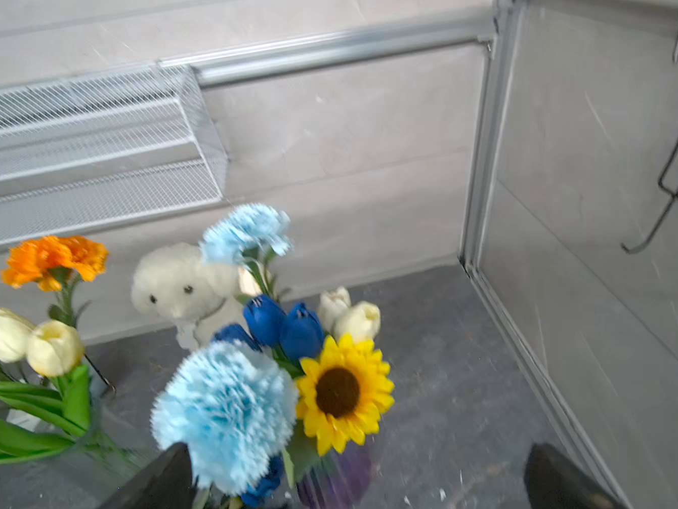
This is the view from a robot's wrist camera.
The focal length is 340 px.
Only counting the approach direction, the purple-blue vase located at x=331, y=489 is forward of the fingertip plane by 17.6 centimeters.
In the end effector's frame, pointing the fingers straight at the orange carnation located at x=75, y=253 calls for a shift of 27.6 centimeters left and 4.7 centimeters down.
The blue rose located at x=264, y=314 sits 19.3 centimeters from the gripper's fingertips.
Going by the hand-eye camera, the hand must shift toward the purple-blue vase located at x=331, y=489 down.
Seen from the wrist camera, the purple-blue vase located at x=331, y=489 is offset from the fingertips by 4.2 centimeters left.
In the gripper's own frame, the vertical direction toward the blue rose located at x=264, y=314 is down.
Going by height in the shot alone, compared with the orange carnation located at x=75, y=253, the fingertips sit lower.
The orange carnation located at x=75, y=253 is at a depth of 32.0 centimeters.
